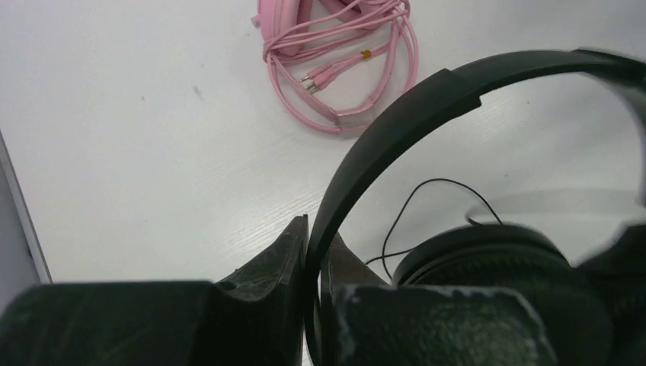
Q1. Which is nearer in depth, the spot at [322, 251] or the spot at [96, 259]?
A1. The spot at [322, 251] is closer to the camera.

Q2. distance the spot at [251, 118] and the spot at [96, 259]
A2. I get 26.6 centimeters.

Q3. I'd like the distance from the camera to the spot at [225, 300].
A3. That's 3.8 centimeters.

